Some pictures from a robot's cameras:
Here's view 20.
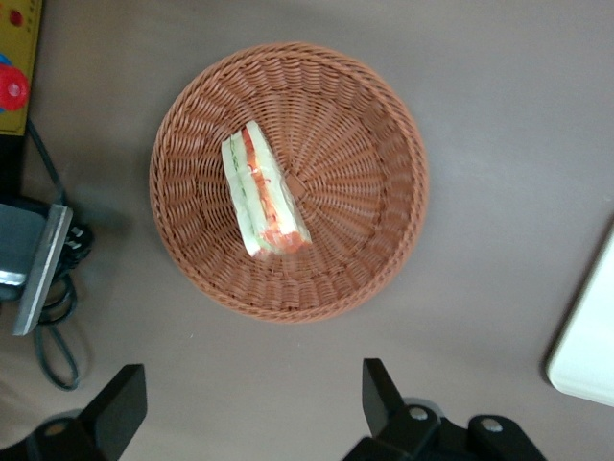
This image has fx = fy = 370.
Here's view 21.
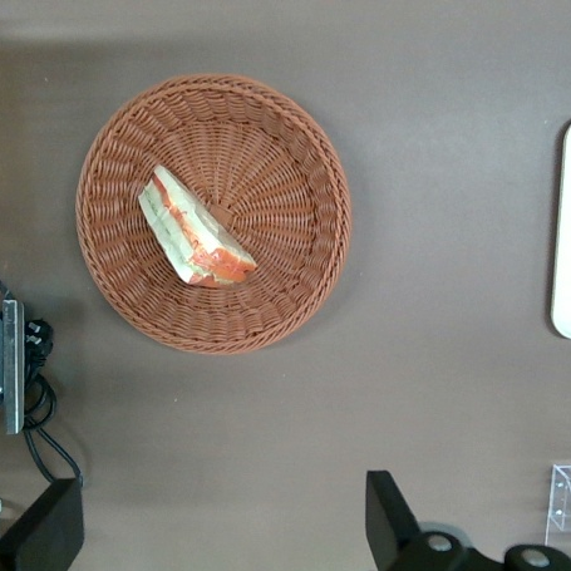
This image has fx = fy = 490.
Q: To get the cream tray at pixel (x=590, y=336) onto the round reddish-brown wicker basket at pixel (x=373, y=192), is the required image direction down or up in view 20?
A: Up.
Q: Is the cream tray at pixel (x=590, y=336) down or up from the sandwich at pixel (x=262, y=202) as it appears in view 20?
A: Down.
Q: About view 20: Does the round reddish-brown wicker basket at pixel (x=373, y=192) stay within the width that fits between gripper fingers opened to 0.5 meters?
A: Yep.
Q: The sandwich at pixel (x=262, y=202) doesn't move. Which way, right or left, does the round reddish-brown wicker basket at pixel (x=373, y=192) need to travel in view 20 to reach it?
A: Left.
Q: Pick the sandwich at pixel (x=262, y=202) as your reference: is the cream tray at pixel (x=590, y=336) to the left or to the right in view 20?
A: Right.
